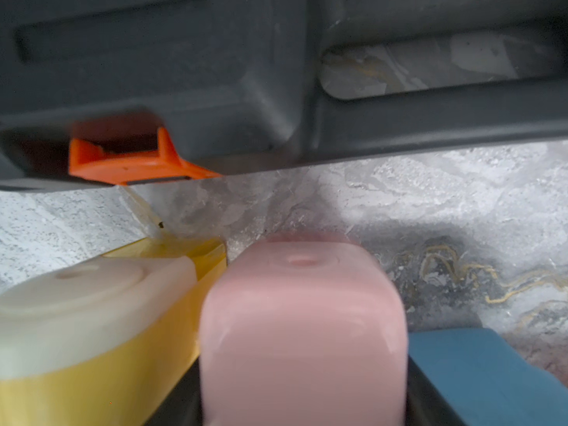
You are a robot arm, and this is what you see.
Taking the pink pencil sharpener at (302,330) as the reference, how far behind it is the spot at pixel (432,169) in depth? approximately 58 mm
From the pink pencil sharpener at (302,330), how far is the spot at pixel (192,390)? approximately 38 mm
Quick check: how far is the spot at pixel (432,169) from the spot at pixel (117,389)? approximately 144 mm
Let me know the depth of the spot at pixel (192,390). approximately 77 mm
Range to the spot at pixel (117,389)? approximately 77 mm
